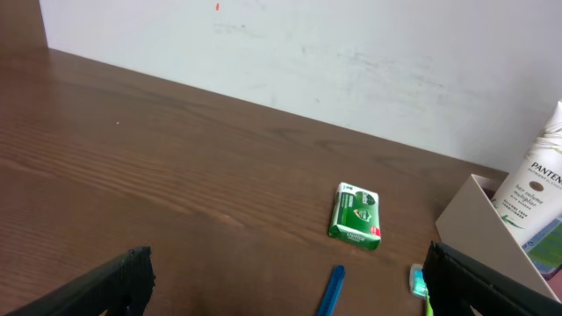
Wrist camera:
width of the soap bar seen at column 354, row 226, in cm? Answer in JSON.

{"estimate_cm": 5.5}

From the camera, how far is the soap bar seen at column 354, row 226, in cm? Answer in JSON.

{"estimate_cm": 32.9}

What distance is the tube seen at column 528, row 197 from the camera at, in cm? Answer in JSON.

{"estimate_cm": 29.4}

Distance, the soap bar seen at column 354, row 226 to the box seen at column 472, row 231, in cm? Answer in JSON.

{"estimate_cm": 13.7}

